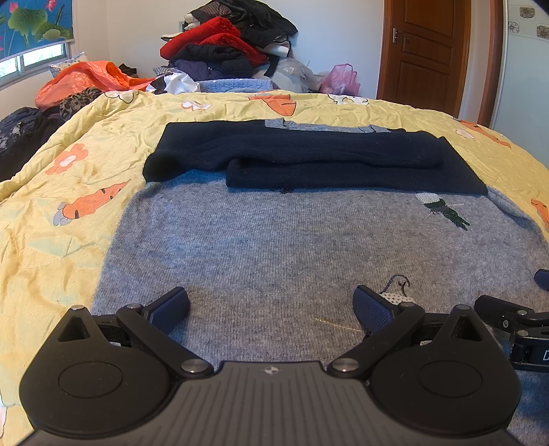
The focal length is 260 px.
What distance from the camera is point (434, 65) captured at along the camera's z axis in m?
1.647

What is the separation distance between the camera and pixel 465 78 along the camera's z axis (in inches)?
63.75

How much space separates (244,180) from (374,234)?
12.0cm

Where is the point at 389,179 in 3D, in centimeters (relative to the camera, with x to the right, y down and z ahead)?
(12.5, -5.1, 24.5)

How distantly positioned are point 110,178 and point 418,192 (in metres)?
0.350

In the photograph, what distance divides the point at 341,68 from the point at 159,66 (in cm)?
171.9

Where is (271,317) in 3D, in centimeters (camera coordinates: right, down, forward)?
(0.1, 4.9, 13.5)

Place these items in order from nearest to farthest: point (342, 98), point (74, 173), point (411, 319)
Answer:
point (411, 319) < point (74, 173) < point (342, 98)

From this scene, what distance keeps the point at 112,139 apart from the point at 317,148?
1.107ft

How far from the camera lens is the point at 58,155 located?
0.347 metres

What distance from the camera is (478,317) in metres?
0.069

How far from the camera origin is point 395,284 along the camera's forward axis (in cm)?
15.1

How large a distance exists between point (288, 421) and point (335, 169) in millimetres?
239

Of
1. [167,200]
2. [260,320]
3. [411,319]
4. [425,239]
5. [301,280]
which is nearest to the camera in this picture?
[411,319]

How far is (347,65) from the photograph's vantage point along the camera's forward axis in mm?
1617

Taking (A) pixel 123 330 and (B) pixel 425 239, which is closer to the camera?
(A) pixel 123 330

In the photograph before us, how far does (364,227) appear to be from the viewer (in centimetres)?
19.3

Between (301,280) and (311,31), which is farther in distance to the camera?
(311,31)

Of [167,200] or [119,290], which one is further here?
[167,200]

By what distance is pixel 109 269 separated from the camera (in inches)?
5.98

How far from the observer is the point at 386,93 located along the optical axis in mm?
1921

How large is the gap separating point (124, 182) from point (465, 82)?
2836 mm

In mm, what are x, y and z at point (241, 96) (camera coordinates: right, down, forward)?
(-67, -304, 536)
